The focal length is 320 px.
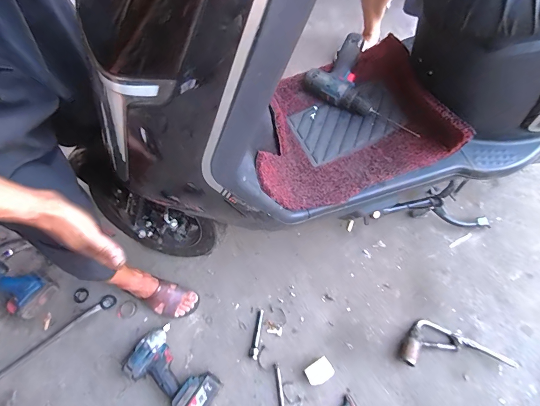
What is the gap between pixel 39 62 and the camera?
0.447m

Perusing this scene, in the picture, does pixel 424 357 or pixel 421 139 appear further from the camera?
pixel 424 357

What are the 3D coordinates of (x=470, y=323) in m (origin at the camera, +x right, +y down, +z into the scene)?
(0.567, 0.339, 0.907)

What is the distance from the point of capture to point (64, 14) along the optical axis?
0.505 meters

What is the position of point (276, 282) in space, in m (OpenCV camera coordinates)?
(0.019, 0.237, 0.960)

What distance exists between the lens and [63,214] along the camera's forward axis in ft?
1.330

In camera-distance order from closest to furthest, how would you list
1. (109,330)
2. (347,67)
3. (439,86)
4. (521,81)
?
(521,81)
(439,86)
(347,67)
(109,330)

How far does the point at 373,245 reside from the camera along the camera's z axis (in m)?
1.016

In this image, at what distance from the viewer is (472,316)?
91.4 cm

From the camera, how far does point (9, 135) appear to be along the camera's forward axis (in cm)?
41.0

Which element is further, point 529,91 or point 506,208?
point 506,208

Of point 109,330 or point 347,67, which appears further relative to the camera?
point 109,330

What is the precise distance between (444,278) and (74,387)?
1069 millimetres

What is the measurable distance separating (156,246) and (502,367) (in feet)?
3.281

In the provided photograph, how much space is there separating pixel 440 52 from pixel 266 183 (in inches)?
16.80

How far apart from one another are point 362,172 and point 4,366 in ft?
3.428

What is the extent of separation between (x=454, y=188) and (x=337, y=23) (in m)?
1.151

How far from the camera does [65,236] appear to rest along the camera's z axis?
1.343ft

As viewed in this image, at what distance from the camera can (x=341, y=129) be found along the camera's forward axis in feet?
2.530

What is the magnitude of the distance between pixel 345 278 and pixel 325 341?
190 mm

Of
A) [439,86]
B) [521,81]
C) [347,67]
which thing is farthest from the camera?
[347,67]

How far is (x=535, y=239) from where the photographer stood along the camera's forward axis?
1015 millimetres

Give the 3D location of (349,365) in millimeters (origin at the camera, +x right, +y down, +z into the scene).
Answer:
(215, 437, 867)
